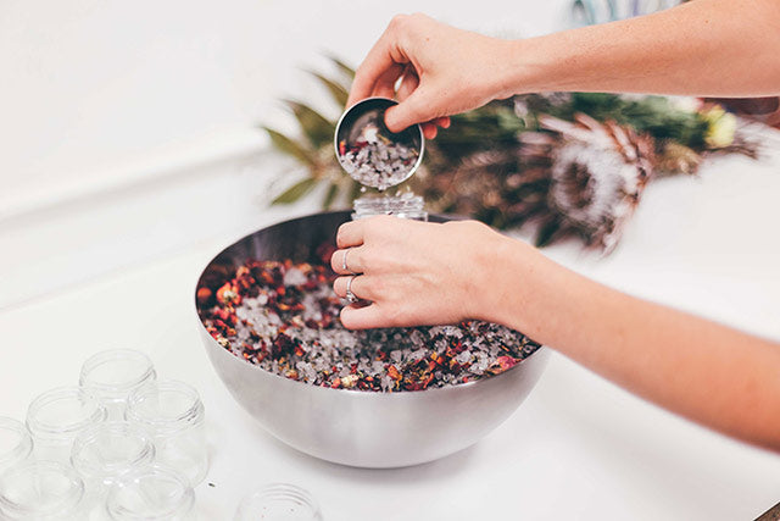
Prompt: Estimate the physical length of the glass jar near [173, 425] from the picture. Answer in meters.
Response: About 0.07 metres.

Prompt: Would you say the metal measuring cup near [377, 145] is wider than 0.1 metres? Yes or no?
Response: No

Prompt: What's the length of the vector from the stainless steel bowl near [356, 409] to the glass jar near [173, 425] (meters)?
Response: Looks like 0.14 metres.

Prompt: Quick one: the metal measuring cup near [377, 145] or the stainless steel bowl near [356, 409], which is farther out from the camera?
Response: My answer is the metal measuring cup.

